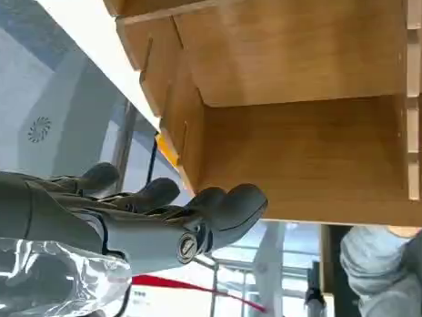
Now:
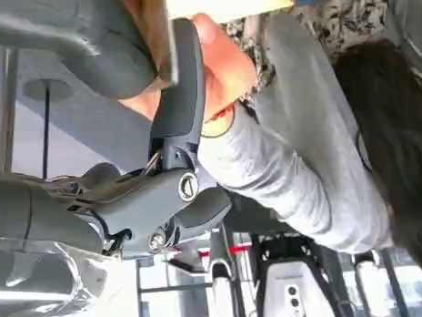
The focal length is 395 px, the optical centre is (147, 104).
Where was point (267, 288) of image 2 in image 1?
out of view
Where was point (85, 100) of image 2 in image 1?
hidden
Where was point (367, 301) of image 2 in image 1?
out of view
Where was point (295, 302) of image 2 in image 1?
out of view
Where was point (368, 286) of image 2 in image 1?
out of view
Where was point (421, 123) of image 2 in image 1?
out of view
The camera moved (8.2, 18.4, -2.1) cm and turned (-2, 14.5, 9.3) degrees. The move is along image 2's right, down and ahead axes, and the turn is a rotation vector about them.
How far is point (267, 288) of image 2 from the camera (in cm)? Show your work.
Match in image 1: out of view, so can't triangulate
Depth ≈ 161.9 cm
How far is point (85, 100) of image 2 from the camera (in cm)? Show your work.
Match in image 1: hidden, so can't triangulate
Depth ≈ 251.4 cm
